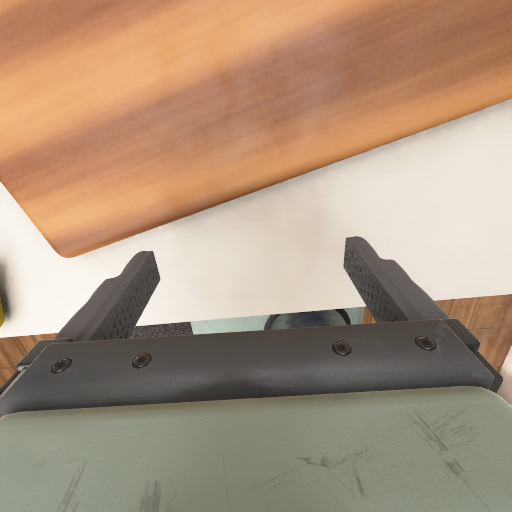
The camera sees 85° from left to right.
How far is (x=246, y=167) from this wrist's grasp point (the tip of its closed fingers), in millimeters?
58

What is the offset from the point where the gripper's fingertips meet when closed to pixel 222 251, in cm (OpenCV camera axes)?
(-2.4, -0.5, 6.0)

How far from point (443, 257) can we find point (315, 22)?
19.6 centimetres

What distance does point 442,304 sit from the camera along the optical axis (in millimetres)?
1372

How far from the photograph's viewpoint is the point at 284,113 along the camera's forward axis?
160 mm

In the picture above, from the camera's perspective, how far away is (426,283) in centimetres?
24.2

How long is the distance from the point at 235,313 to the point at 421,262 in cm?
16.7

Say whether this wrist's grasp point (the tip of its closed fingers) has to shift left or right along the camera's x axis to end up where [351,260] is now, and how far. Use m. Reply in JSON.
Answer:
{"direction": "right", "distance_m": 0.055}

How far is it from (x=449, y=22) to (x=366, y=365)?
0.593ft

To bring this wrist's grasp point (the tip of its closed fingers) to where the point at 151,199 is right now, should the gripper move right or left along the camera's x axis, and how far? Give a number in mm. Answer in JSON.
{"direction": "left", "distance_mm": 65}

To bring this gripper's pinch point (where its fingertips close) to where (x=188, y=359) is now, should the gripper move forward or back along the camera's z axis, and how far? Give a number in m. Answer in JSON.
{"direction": "back", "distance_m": 0.095}

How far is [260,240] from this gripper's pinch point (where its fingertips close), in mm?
59

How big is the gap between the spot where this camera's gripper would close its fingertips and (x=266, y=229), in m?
0.058

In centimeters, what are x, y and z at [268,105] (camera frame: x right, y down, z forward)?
(0.7, -8.6, 15.8)

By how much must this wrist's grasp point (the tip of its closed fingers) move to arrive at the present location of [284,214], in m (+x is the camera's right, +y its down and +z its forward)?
(0.025, -0.033, 0.047)

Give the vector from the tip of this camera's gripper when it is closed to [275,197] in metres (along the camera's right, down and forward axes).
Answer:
(0.018, -0.045, 0.041)

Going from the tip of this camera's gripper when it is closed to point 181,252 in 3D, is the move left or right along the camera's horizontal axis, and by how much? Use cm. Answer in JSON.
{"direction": "left", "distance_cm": 5.7}

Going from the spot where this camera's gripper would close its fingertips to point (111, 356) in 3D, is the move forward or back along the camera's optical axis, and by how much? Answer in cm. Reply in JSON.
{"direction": "back", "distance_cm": 9.2}

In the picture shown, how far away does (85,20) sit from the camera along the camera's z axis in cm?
13.9

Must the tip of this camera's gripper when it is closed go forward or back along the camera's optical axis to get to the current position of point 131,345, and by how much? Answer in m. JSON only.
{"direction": "back", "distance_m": 0.089}
